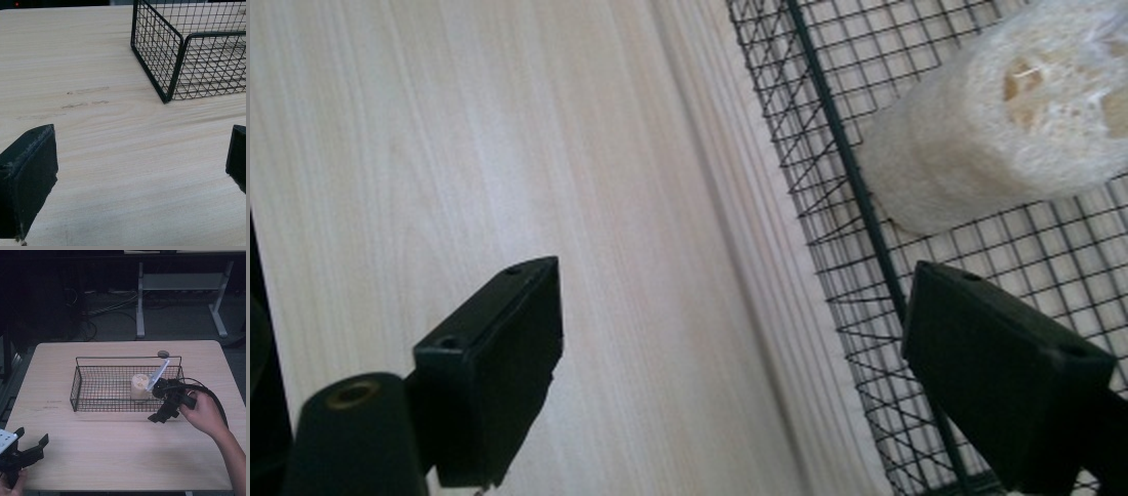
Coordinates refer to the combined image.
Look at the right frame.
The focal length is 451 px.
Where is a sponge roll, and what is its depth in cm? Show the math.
Location: (996, 125)
Endpoints: (980, 35), (1026, 201)
Span in the image = sqrt((1026 - 980)^2 + (201 - 35)^2) = 172 px
Real span ≈ 5.5 cm
Distance = focal length * real span / span in the image = 451 * 5.5 / 172 = 14.4 cm
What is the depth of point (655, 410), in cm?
19.9
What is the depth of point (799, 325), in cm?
20.5
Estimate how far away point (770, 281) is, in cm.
20.8
